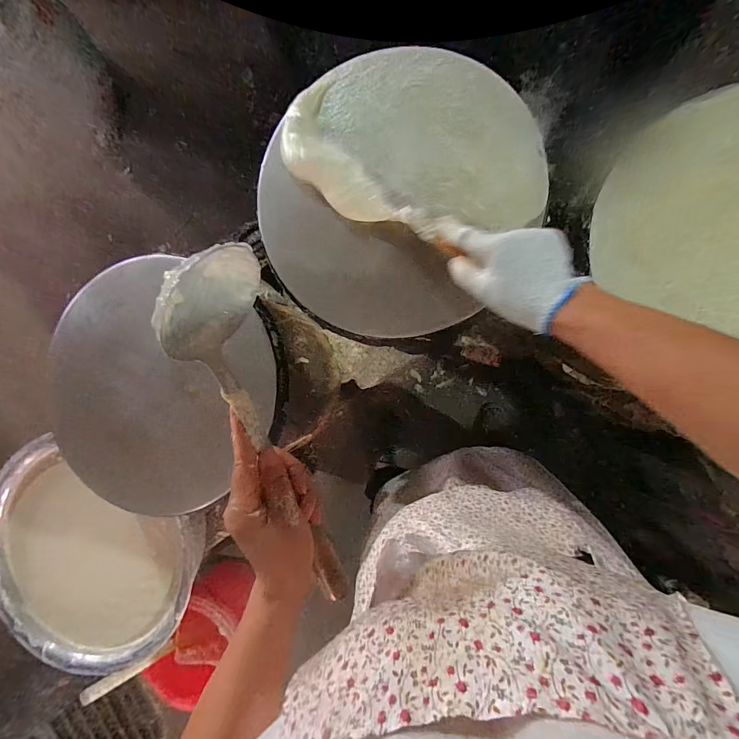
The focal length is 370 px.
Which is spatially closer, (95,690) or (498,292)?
(498,292)

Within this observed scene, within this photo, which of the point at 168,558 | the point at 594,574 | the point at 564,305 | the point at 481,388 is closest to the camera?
the point at 594,574

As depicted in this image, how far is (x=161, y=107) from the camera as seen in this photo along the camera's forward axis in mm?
1608

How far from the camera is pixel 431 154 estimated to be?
0.479m

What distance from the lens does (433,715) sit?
0.186 meters

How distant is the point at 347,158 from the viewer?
488 millimetres

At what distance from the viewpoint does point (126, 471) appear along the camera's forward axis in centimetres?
58.8

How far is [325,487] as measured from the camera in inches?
54.82

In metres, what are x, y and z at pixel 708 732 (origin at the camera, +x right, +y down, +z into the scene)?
(0.131, 0.141, 0.144)

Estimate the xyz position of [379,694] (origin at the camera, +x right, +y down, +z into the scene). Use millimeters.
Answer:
(6, 178, 204)

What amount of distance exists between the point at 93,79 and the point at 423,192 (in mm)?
1894

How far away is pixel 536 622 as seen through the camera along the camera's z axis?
0.202m

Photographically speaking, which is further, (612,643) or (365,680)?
(365,680)

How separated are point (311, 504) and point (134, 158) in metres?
1.921

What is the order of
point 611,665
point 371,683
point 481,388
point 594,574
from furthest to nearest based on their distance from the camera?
point 481,388, point 594,574, point 371,683, point 611,665

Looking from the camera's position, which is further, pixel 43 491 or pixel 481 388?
pixel 481 388

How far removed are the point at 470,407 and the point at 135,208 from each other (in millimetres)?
1729

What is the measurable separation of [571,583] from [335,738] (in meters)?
0.158

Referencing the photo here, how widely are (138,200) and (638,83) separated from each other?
6.113 feet

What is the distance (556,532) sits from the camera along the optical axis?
44.8cm

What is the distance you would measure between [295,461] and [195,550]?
0.546 m

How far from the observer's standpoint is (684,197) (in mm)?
446

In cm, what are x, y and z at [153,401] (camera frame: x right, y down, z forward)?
(-34.0, 5.0, 58.5)
